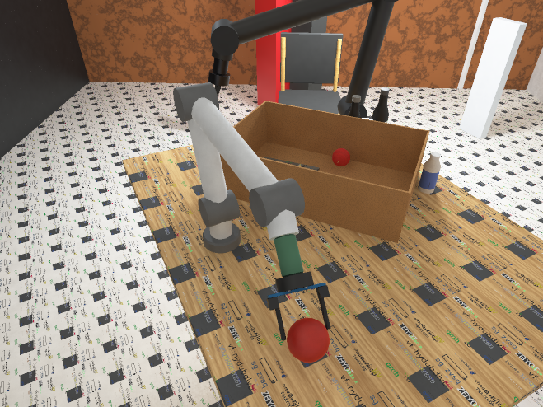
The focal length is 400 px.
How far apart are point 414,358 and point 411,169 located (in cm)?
75.7

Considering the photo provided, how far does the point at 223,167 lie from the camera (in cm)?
122.7

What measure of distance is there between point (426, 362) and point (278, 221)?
1.412ft

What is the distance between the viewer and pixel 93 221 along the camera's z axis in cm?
241.1

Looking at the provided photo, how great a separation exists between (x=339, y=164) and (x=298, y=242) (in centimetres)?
42.7

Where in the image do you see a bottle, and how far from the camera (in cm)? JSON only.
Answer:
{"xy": [430, 174], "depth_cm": 125.9}

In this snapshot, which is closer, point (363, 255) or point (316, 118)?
point (363, 255)

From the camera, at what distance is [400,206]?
3.398ft

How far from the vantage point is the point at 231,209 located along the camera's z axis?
1.016 meters

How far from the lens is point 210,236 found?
107.4 cm

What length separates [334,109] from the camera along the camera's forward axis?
2632 mm

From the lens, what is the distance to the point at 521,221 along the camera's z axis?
2.399 meters

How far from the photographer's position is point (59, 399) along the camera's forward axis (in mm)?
1522

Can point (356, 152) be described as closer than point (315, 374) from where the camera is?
No

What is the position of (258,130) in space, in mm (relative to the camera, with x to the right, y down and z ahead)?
(-49, -273, 1492)

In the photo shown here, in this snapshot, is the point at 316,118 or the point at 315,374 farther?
the point at 316,118

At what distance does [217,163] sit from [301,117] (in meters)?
0.584

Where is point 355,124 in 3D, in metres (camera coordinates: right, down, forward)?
(0.295, -0.277, 1.390)
